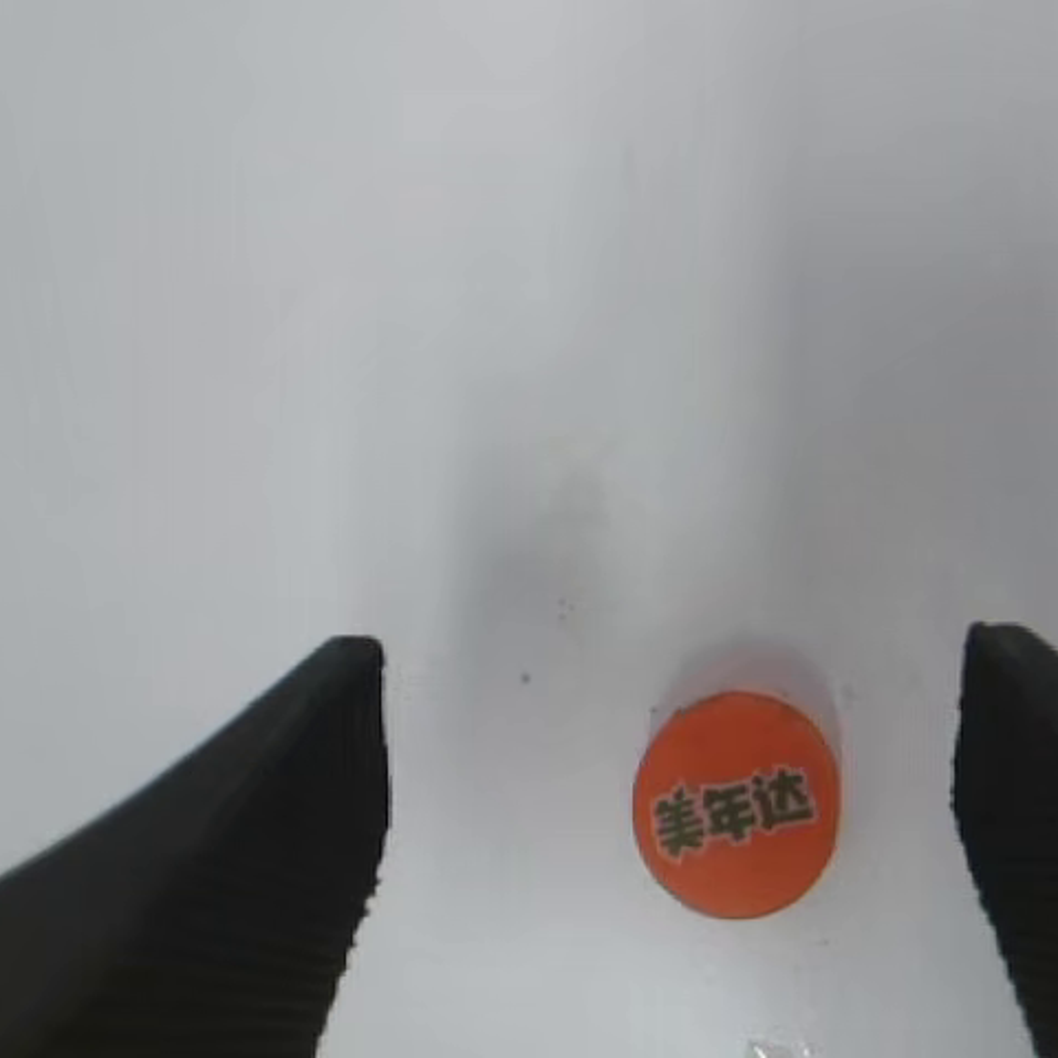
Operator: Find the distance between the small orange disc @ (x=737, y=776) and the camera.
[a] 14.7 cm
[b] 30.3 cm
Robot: [a] 14.7 cm
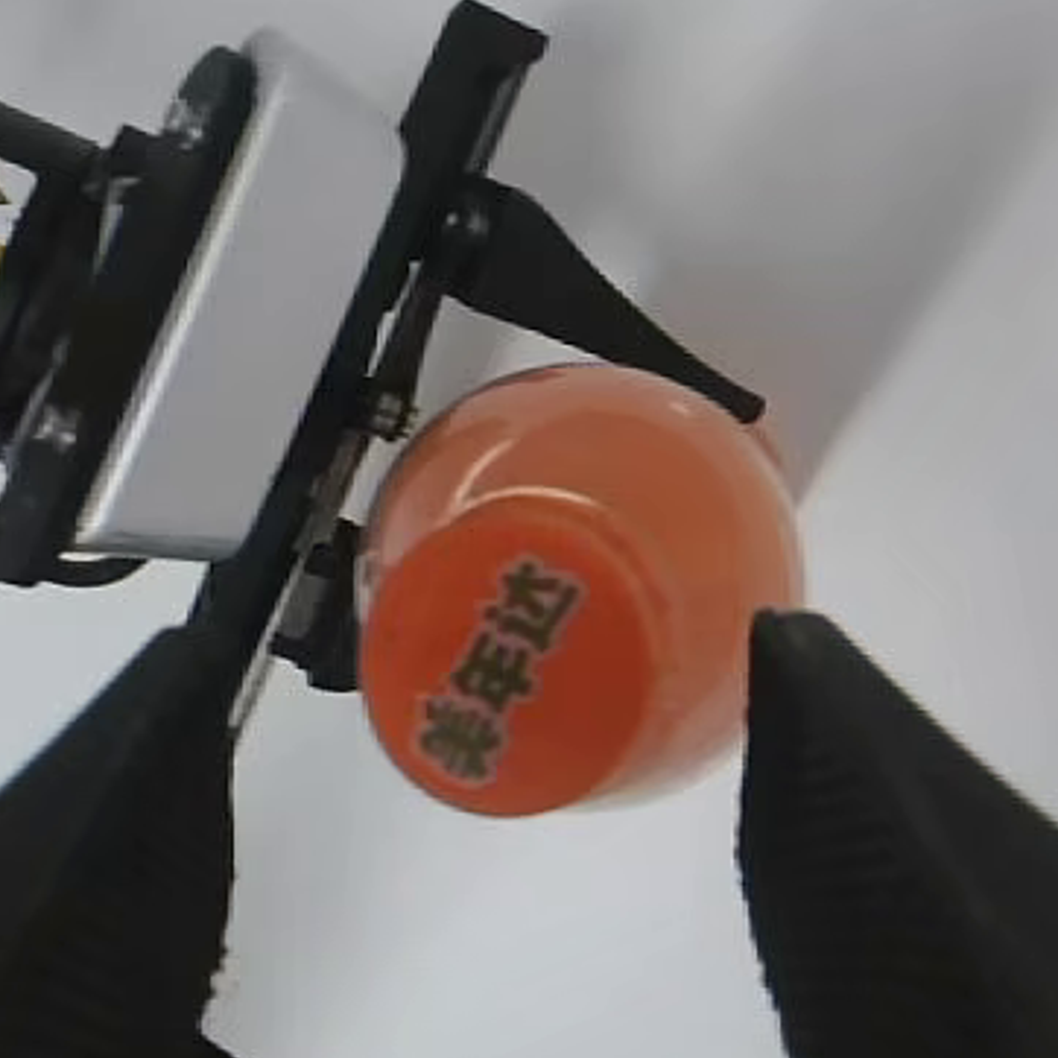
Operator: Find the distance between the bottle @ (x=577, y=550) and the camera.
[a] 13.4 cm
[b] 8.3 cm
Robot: [a] 13.4 cm
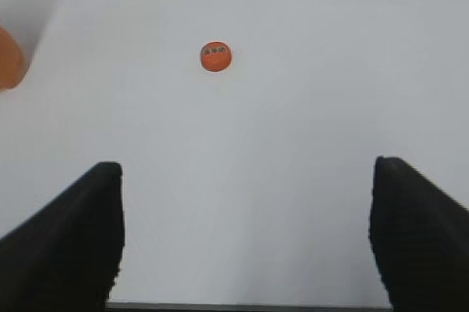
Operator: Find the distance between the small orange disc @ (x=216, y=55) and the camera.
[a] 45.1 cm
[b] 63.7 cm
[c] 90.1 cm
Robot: [a] 45.1 cm
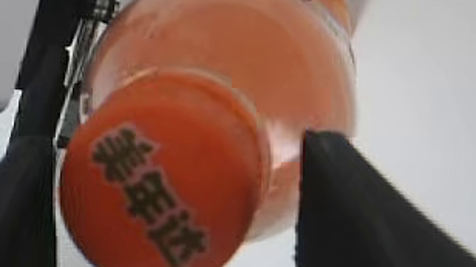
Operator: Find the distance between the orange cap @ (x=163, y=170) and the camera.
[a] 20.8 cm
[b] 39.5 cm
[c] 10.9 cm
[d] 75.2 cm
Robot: [c] 10.9 cm
